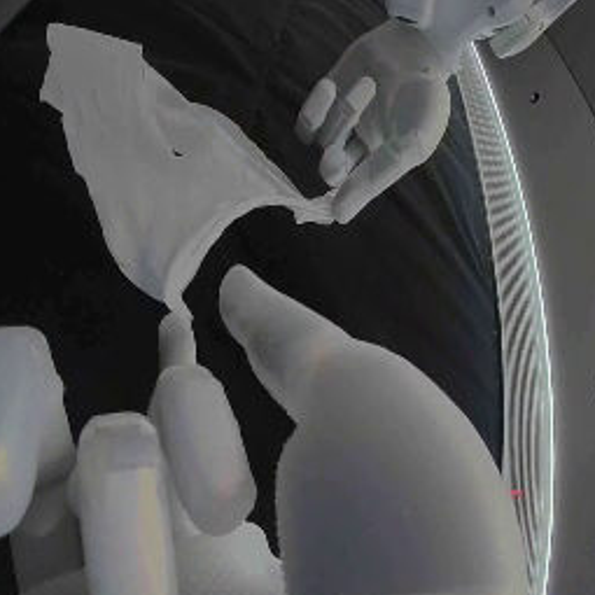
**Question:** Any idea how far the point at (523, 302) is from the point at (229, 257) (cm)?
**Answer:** About 138 cm.

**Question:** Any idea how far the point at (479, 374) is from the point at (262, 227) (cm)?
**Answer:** About 102 cm.

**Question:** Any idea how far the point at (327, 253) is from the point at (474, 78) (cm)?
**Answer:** About 185 cm.

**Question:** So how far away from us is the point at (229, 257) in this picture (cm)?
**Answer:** About 59 cm.

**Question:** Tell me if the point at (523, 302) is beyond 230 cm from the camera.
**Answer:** No.

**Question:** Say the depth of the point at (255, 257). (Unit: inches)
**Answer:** About 24 in.

